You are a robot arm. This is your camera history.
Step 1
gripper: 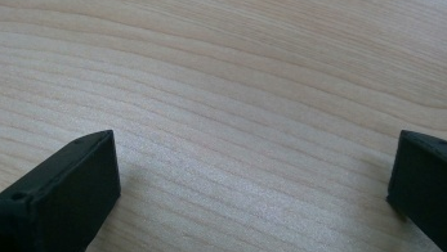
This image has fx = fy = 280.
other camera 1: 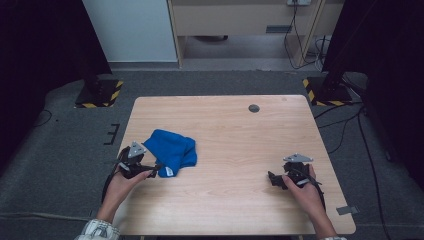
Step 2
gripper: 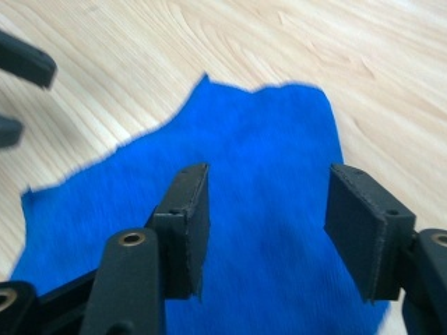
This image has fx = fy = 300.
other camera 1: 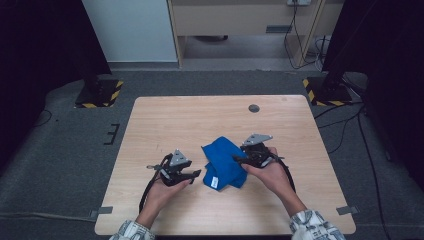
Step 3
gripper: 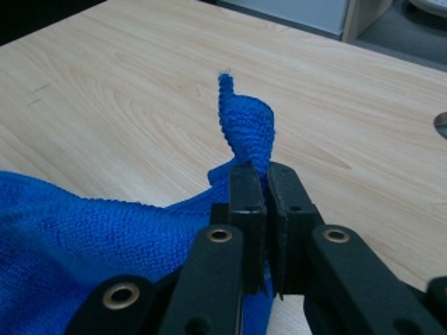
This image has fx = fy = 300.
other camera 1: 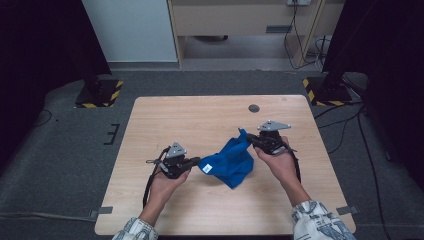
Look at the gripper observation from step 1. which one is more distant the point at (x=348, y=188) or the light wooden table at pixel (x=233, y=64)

The light wooden table at pixel (x=233, y=64) is further away.

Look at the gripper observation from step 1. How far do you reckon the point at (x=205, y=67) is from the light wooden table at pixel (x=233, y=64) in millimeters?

My estimate is 12 millimeters.

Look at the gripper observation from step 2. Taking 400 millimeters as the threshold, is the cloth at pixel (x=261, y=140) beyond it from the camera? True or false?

false

